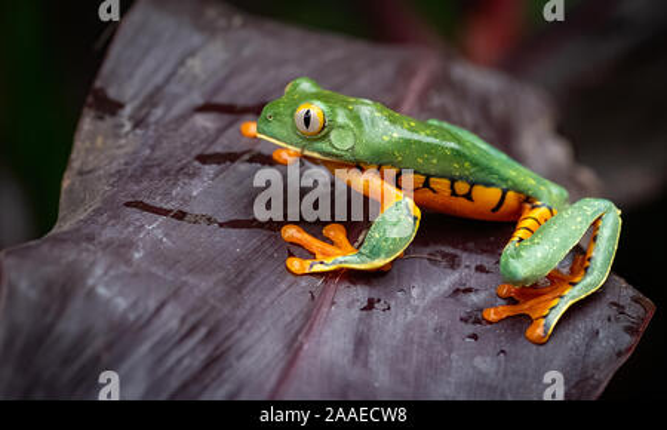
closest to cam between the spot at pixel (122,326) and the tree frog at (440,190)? The spot at pixel (122,326)
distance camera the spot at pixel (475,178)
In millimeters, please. 200 mm
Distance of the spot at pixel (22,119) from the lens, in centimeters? 24.9 cm
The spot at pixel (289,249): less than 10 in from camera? Yes
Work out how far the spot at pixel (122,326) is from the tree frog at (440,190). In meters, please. 0.069 m
